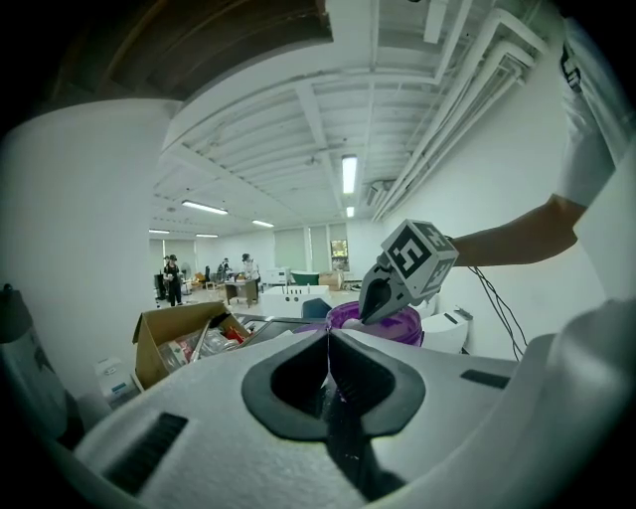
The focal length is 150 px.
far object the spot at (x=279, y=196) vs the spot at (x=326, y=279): the spot at (x=326, y=279)
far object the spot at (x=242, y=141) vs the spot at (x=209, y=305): the spot at (x=242, y=141)
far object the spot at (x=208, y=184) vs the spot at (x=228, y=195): the spot at (x=228, y=195)
